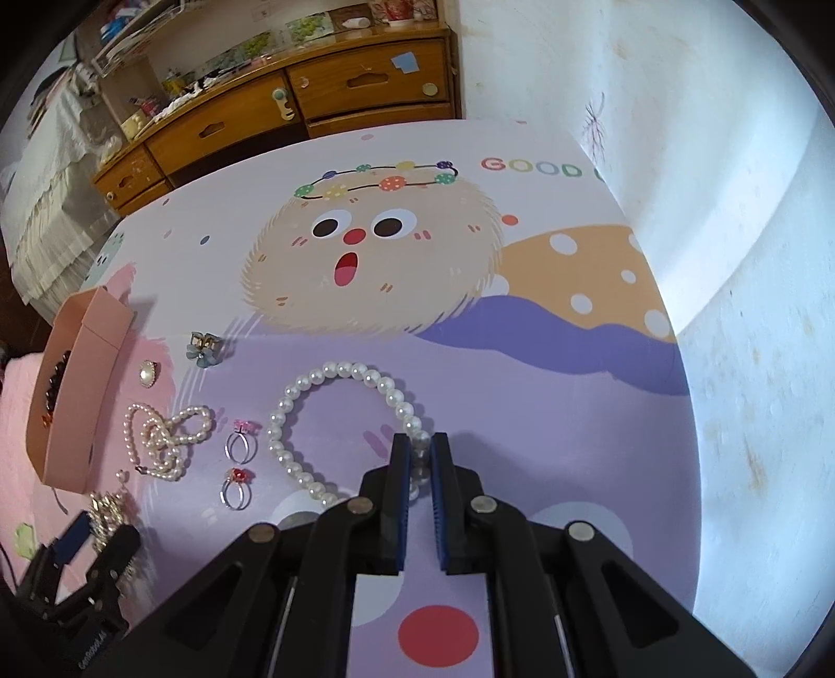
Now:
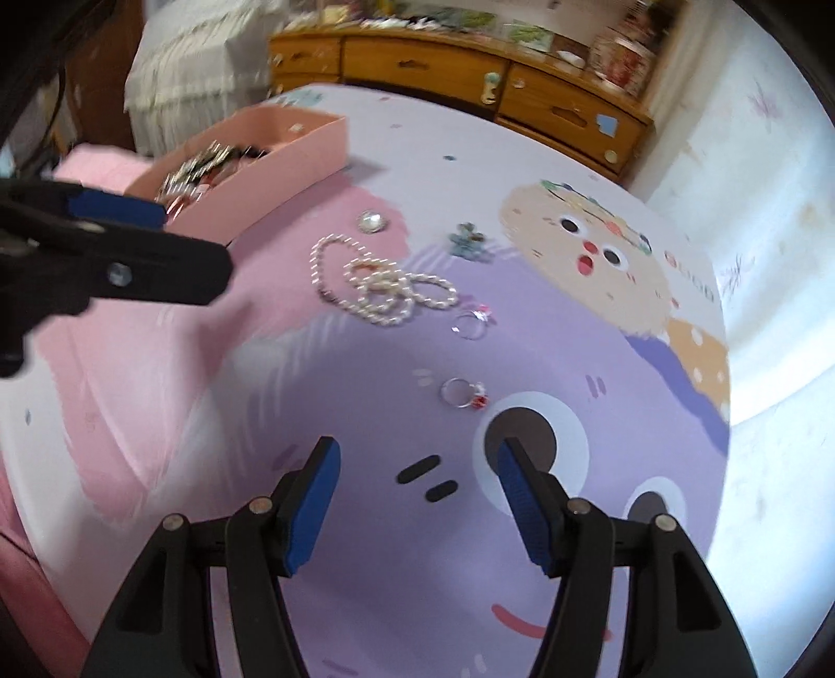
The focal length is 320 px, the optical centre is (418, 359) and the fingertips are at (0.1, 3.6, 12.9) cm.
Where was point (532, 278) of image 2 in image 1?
[275, 340]
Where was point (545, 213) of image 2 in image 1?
[295, 234]
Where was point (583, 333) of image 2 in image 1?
[350, 372]
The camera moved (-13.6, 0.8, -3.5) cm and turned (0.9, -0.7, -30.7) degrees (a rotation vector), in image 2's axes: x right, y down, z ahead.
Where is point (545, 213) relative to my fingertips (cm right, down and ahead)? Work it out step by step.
In image 1: (295, 234)
Lens distortion: too large to triangulate
Depth by eye ≈ 23.7 cm
Right of the camera ≈ 10.8 cm
Down from the camera ≈ -12.5 cm
Offset = (right, down, depth) − fingertips = (10.8, -12.5, 23.7) − (0.1, 3.6, 12.9) = (10.7, -16.1, 10.8) cm
If I closed now, would that point be between the fingertips? no
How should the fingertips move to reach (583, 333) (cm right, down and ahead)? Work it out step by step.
In image 1: (350, 372)
Lens distortion: too large to triangulate
Depth by eye ≈ 18.5 cm
Right of the camera ≈ 10.6 cm
Down from the camera ≈ -1.7 cm
Offset = (right, down, depth) − fingertips = (10.6, -1.7, 18.5) − (0.1, 3.6, 12.9) = (10.5, -5.3, 5.6) cm
If I closed now, would that point be between the fingertips? no
